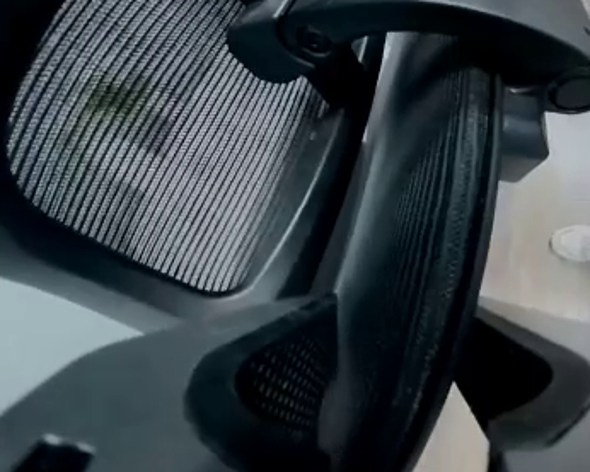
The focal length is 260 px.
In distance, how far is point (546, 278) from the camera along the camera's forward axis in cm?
51.0

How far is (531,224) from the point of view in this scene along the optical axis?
1.801ft

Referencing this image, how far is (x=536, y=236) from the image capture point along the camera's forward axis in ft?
1.764

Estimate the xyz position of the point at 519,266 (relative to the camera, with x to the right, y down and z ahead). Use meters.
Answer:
(0.630, 0.127, 0.570)

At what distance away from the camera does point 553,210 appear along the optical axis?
0.504 metres

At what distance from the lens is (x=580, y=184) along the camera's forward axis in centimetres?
44.4

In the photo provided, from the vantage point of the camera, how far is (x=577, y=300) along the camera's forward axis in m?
0.439

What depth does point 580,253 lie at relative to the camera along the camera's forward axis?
0.439m

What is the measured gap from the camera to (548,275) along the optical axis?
50.9 cm

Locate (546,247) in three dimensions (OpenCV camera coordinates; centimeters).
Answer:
(70.4, 7.7, 51.8)

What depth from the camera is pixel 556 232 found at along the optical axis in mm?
493
